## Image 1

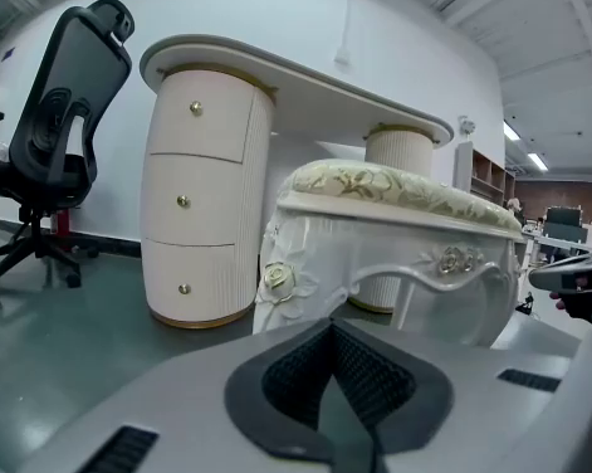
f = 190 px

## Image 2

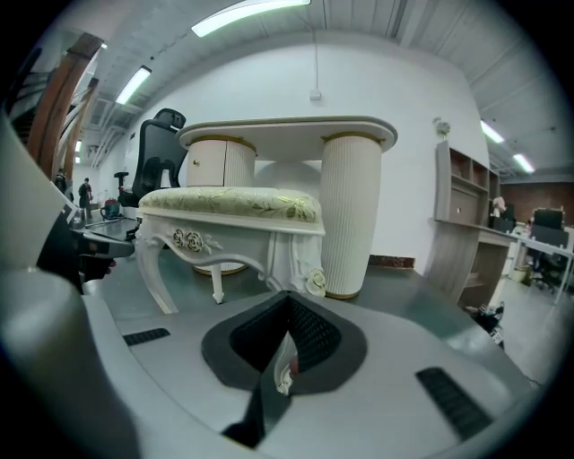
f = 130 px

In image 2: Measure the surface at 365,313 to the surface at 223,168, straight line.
72.3 centimeters

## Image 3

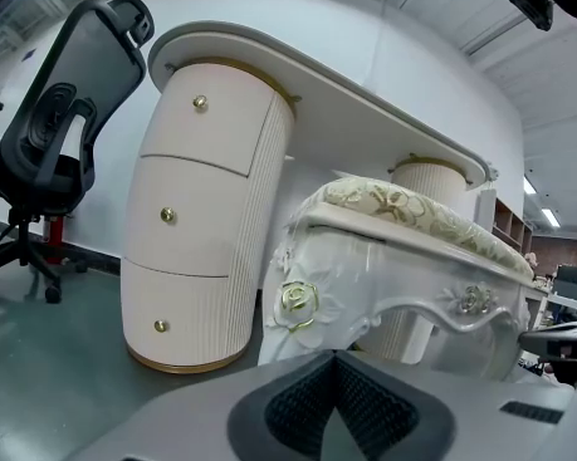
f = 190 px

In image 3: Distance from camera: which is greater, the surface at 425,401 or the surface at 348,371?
The surface at 348,371

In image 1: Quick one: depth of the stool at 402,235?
14.8 centimeters

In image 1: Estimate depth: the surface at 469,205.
14.6 centimeters

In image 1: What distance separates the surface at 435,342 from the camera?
7.1 centimeters

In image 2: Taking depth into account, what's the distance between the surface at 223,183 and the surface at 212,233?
53.4 centimeters

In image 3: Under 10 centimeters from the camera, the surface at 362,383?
Yes

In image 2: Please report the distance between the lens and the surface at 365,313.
7.1 centimeters

